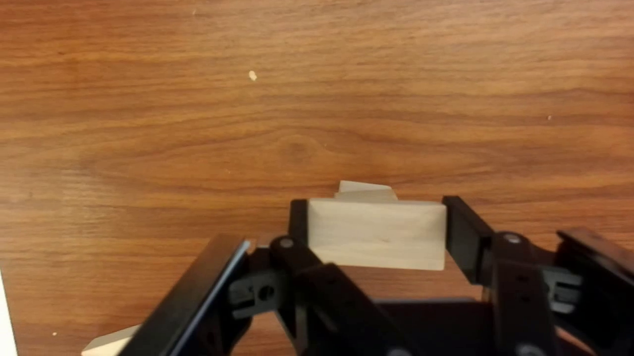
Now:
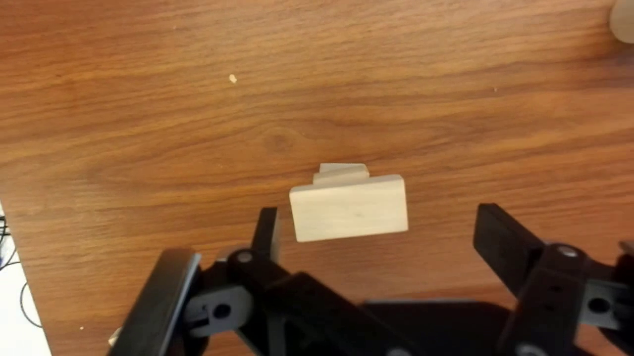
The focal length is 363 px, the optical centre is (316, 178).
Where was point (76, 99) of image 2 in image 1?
[77, 80]
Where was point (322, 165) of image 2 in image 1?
[342, 182]
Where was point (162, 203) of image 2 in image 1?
[158, 205]
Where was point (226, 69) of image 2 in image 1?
[246, 64]
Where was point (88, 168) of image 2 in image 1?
[82, 158]
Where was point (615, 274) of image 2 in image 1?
on the gripper
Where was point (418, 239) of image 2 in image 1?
[442, 277]
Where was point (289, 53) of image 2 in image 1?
[319, 53]
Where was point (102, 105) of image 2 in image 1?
[105, 90]
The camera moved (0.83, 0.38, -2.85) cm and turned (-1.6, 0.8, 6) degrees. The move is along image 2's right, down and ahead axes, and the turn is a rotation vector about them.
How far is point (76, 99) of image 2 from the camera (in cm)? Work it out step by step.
In image 1: (77, 80)
Lens distortion: small
Corrected for the turn = (77, 80) rotated by (1.6, -0.8, -6) degrees = (58, 94)
Disparity in x = 58 - 76 = -18 px
Pixels from centre = 58 - 316 = -258 px
Depth = (focal length * move right - pixels from centre * move ahead) / disparity = (363 * 0.83 - (-258) * (-2.85)) / (-18) = (301.29 - 735.3) / (-18) = -434.01 / (-18) = 24.1 cm
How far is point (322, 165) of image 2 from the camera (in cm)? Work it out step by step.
In image 1: (342, 182)
Lens distortion: small
Corrected for the turn = (342, 182) rotated by (1.6, -0.8, -6) degrees = (337, 169)
Disparity in x = 337 - 322 = 15 px
Pixels from centre = 337 - 316 = 21 px
Depth = (focal length * move right - pixels from centre * move ahead) / disparity = (363 * 0.83 - 21 * (-2.85)) / 15 = (301.29 - (-59.85)) / 15 = 361.14 / 15 = 24.1 cm
